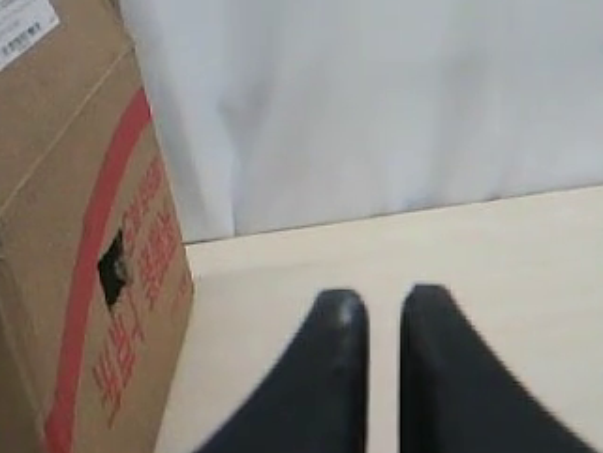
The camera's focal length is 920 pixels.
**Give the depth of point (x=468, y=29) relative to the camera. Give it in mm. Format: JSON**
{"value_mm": 667}

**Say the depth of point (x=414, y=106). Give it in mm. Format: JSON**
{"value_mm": 692}

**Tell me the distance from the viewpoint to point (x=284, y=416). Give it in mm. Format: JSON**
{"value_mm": 85}

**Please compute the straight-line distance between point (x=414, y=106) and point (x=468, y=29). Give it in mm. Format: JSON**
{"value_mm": 71}

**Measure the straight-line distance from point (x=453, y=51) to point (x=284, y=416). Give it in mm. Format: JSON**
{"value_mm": 618}

